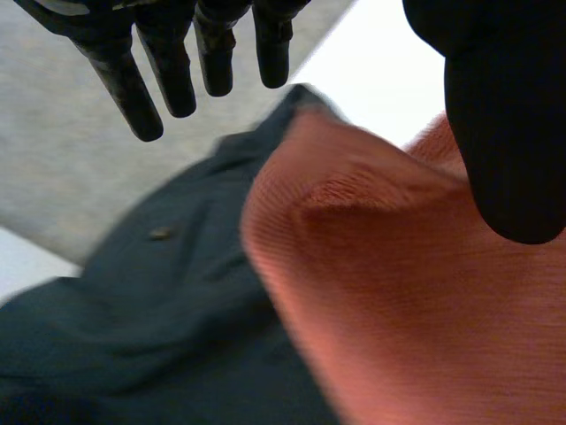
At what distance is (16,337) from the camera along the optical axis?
19.7 cm

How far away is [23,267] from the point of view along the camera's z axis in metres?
0.500

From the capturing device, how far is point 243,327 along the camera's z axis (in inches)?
6.66

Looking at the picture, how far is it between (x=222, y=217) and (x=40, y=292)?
0.401 feet

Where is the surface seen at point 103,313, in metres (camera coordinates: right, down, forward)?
(-0.103, 0.056, 0.196)

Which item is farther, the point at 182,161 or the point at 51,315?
the point at 182,161

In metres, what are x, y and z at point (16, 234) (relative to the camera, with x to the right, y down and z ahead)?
(-0.431, 0.030, 0.554)

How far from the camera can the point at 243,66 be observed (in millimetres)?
578

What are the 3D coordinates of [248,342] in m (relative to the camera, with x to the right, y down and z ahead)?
(-0.018, 0.064, 0.174)

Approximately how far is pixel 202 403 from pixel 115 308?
73mm

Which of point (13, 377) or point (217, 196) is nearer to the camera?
point (13, 377)

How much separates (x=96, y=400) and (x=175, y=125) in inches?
18.42

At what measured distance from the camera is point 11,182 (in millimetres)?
534

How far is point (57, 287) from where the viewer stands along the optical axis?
21.4 centimetres

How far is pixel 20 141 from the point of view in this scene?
0.520 m

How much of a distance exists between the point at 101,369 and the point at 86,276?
69mm

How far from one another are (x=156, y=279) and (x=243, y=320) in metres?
0.076

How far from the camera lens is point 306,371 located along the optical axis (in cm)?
15.5

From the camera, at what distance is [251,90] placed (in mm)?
593

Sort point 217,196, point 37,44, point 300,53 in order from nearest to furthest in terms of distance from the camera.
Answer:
point 217,196, point 37,44, point 300,53

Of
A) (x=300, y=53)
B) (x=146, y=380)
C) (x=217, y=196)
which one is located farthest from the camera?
(x=300, y=53)

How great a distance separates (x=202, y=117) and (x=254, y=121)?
0.088 metres

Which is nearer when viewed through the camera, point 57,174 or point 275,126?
point 275,126
